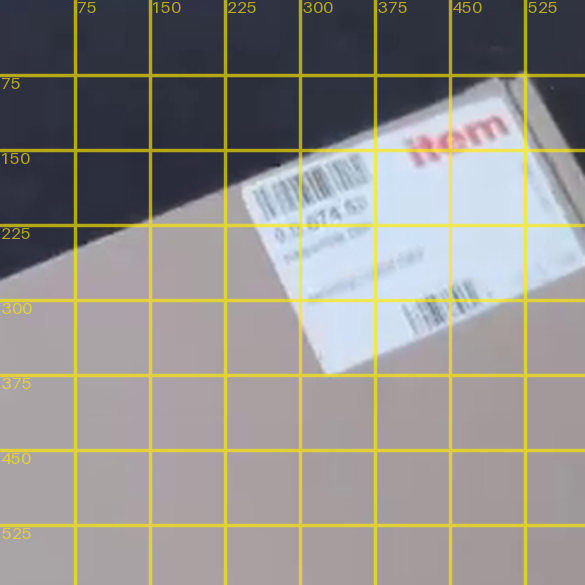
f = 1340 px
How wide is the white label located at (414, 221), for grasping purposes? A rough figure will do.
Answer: Roughly 0.04 metres.
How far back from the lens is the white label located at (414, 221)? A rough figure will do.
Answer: Around 0.28 metres.
